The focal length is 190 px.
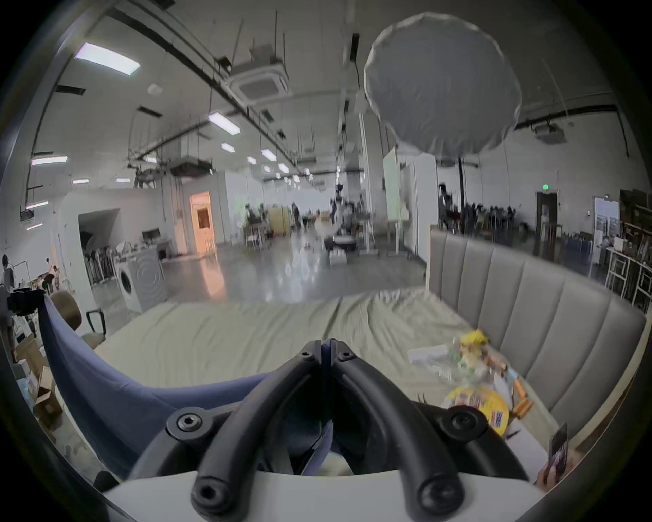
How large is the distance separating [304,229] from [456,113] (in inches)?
287.30

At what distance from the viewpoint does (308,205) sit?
7.82 metres

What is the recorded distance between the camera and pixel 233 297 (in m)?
2.47

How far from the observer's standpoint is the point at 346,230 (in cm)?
466.8

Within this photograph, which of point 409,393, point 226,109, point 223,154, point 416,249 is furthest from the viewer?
point 223,154

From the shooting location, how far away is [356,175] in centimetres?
738.8

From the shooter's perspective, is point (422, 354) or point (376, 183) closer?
point (422, 354)

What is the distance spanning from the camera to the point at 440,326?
27.31 inches

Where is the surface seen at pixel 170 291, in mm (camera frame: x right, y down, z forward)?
(-2849, 557, 2764)

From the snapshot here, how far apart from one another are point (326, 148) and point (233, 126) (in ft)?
15.81

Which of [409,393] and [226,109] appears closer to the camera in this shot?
[409,393]

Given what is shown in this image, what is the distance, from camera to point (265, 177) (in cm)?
753.8

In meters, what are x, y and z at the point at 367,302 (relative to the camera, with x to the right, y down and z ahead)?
(0.224, 0.223, 1.014)

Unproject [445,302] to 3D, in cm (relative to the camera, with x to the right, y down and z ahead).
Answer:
(61.7, 21.6, 85.9)

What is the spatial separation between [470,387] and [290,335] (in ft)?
2.28

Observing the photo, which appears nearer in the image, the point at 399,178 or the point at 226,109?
the point at 399,178

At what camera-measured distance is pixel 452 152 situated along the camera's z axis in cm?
83.1

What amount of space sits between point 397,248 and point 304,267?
6.266 ft

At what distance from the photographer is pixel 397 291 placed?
3.593 ft

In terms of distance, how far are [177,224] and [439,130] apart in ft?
27.99

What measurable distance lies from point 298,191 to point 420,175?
5.87 m

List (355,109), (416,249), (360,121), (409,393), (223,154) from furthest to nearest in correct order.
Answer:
1. (223,154)
2. (360,121)
3. (355,109)
4. (416,249)
5. (409,393)

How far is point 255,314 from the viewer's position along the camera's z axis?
3.199ft
